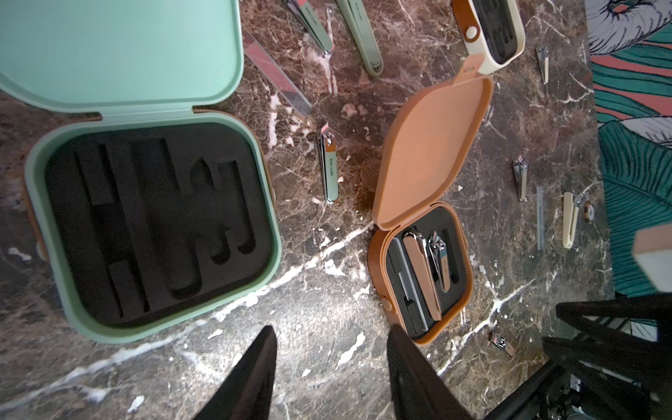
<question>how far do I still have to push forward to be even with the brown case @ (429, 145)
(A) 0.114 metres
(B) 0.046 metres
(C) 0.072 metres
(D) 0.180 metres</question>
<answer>(A)</answer>
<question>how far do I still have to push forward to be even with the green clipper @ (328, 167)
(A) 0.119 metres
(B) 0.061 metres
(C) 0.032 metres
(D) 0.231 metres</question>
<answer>(A)</answer>
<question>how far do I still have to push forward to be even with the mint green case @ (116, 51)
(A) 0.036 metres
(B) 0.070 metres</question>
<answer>(B)</answer>
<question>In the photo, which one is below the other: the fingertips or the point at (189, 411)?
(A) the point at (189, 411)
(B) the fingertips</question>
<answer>(A)</answer>
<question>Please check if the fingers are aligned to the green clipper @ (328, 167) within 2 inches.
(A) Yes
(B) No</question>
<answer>(A)</answer>
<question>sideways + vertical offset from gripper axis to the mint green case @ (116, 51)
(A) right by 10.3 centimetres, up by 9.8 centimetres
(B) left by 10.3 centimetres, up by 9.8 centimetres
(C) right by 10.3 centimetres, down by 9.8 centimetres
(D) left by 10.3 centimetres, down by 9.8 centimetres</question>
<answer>(B)</answer>
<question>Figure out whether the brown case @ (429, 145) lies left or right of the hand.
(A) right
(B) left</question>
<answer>(A)</answer>
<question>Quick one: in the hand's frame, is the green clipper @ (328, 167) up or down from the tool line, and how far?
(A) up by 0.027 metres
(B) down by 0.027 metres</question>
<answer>(A)</answer>
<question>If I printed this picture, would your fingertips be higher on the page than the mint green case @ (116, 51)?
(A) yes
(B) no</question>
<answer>(B)</answer>
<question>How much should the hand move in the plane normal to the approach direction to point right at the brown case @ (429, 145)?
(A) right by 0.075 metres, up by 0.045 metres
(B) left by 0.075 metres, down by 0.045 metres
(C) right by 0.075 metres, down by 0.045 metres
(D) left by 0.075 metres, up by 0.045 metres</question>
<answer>(A)</answer>
